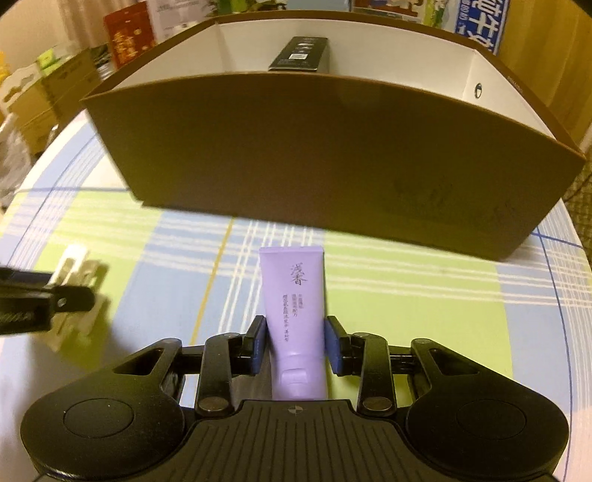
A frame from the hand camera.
Check if pixel x=521, y=202 is closer to camera than pixel x=74, y=222. Reply YES or NO.
YES
As seen in the photo, which lies farther from the camera: pixel x=344, y=289 or pixel x=402, y=458?
pixel x=344, y=289
Which is nearer in depth, pixel x=237, y=303 or pixel x=370, y=158?
pixel x=370, y=158
How far away from the viewer does pixel x=213, y=151 sit in mm? A rough figure will do. Say it as you would aloud.
one hundred sixty-eight millimetres
Tell me the distance between pixel x=402, y=458 and pixel x=74, y=222. (Unit: mm) A rough figure will do. Say it as you would aloud.
three hundred thirty millimetres
